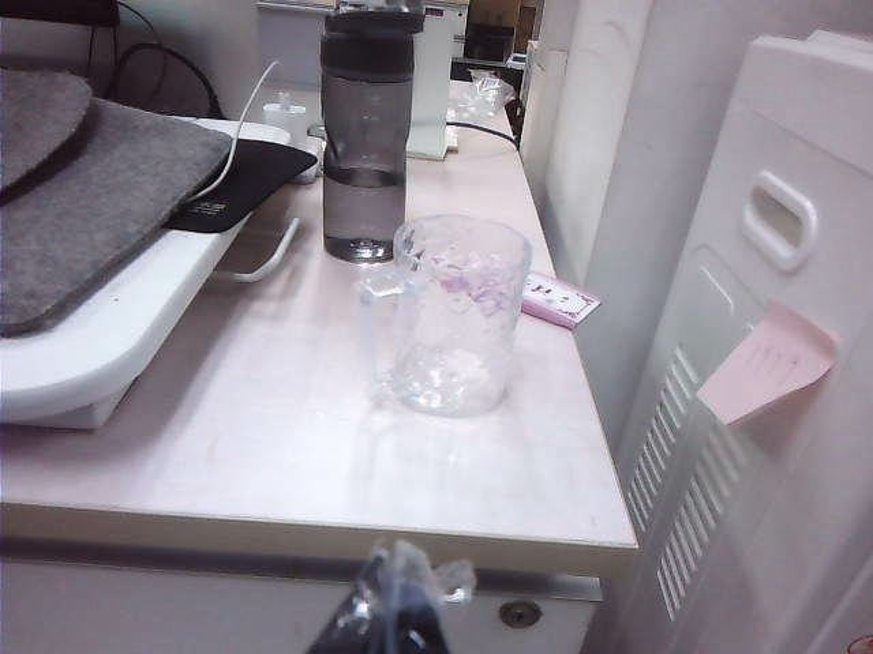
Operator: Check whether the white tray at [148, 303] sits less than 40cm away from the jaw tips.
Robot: yes
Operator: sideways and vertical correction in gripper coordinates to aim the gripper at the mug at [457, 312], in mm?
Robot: right 12mm, down 80mm
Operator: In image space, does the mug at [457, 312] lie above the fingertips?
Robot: yes
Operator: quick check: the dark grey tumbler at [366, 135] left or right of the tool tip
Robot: left
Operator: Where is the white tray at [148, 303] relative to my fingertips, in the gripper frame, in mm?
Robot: left 159mm, down 75mm, forward 241mm
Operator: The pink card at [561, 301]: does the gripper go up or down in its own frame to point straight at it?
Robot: down
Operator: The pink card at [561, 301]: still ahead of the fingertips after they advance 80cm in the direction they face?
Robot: no
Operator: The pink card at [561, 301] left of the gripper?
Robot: no
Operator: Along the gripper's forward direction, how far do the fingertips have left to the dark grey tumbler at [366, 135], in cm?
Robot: 43.9cm
